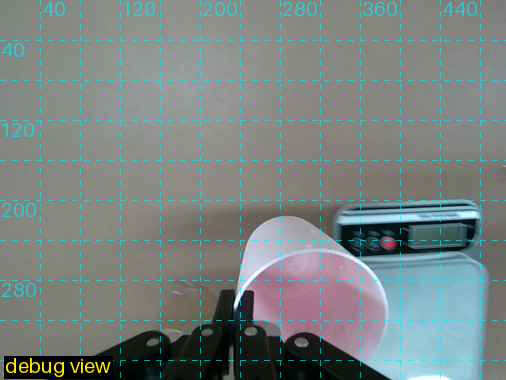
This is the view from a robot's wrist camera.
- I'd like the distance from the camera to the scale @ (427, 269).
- 28.4 cm
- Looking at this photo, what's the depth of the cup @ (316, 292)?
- 21.3 cm
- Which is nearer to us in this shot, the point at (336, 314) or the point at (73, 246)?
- the point at (336, 314)
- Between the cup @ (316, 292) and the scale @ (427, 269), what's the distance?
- 13.8 cm
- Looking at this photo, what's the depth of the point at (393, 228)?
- 28.6 cm
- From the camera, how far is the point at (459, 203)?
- 29.1 cm
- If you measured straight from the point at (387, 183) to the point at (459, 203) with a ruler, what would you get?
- 7.0 cm
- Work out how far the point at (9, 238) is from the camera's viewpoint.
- 27.8 cm
